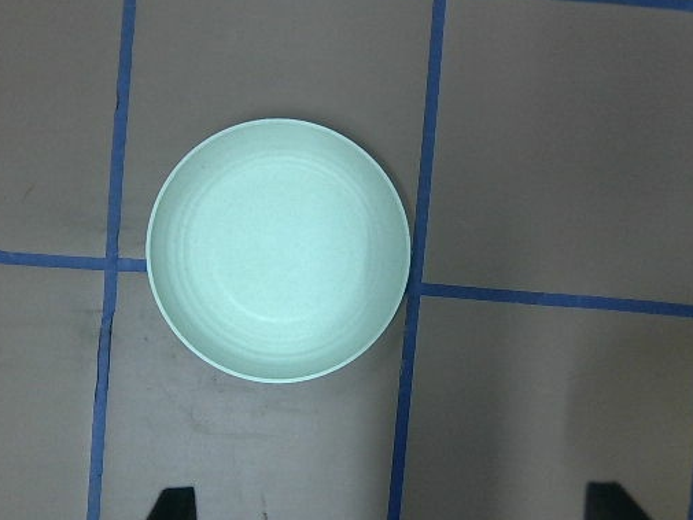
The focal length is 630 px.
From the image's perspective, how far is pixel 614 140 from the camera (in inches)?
19.86

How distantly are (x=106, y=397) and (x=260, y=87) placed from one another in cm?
27.6

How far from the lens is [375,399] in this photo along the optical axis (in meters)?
0.506

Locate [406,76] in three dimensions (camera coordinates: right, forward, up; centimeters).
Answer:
(4.7, 50.1, 14.4)

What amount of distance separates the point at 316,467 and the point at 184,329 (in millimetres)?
152

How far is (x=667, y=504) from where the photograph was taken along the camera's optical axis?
511 millimetres

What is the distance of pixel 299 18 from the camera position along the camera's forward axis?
1.636ft

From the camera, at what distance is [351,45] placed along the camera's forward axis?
1.639 ft

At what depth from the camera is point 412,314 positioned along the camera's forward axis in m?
0.505

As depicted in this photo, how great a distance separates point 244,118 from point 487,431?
1.034 feet

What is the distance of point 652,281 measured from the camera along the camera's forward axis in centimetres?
50.7

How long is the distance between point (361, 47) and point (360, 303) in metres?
0.201

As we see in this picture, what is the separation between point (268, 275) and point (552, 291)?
0.226m

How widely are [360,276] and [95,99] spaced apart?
0.250 m

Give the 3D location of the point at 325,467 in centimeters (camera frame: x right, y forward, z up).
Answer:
(-1.7, 50.8, -16.7)

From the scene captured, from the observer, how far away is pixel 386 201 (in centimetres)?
48.6

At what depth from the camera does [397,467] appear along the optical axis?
1.667 ft

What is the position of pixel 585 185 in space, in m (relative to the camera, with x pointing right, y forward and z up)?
(0.189, 0.505, 0.059)
